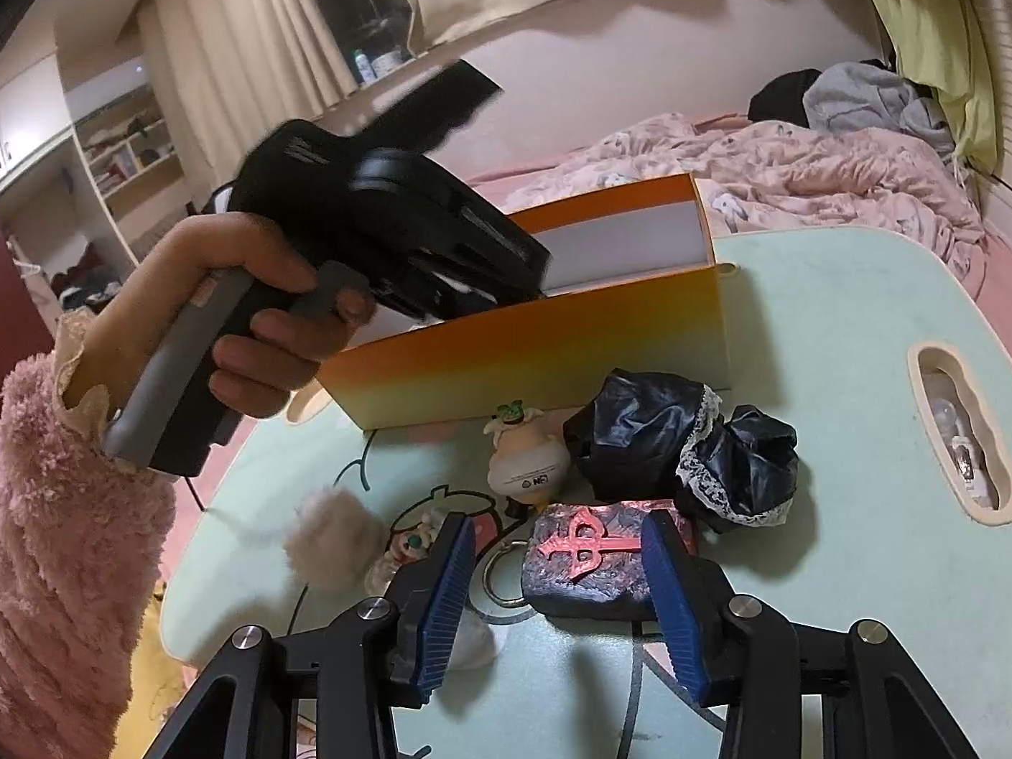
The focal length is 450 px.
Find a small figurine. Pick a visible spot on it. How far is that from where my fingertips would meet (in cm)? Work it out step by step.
Where the fingertips would meet: at (561, 534), depth ~ 12.9 cm
Small figurine: at (531, 460), depth ~ 18.4 cm
Forward = object depth - fingertip depth = 18.4 - 12.9 = 5.5 cm
Right of the fingertips ~ -1.2 cm
Down from the fingertips ~ -1.6 cm
Total distance = sqrt(forward**2 + right**2 + down**2) = sqrt(5.5**2 + (-1.2)**2 + (-1.6)**2) = 5.9 cm
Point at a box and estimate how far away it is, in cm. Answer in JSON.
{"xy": [630, 285], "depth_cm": 17.7}
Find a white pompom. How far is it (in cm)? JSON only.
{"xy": [335, 541], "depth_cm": 20.2}
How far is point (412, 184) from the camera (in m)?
0.12
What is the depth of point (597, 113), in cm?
116.6
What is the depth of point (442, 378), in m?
0.23
